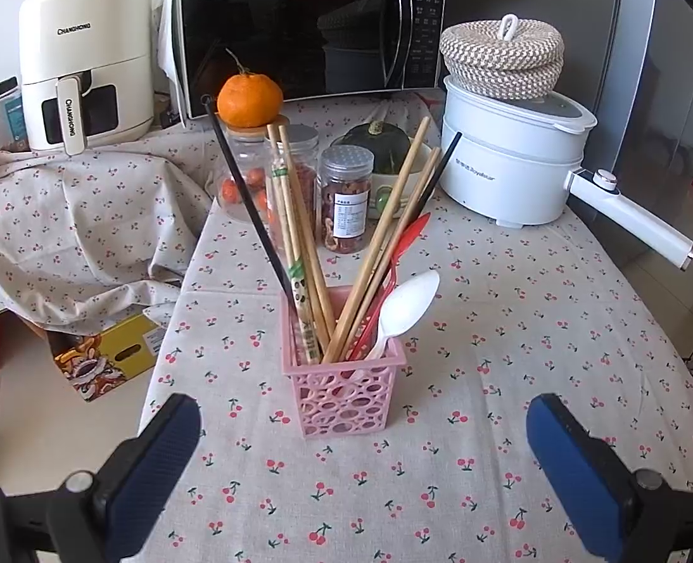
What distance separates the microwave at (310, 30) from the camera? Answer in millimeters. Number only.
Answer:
502
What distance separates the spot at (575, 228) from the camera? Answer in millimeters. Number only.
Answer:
540
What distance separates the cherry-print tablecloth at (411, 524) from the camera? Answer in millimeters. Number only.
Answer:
241
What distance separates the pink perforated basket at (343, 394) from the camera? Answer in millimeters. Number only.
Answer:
257
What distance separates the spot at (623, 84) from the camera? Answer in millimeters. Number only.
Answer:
464
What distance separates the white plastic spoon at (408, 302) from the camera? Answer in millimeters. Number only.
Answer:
239
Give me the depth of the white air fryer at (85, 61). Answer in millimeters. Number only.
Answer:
404
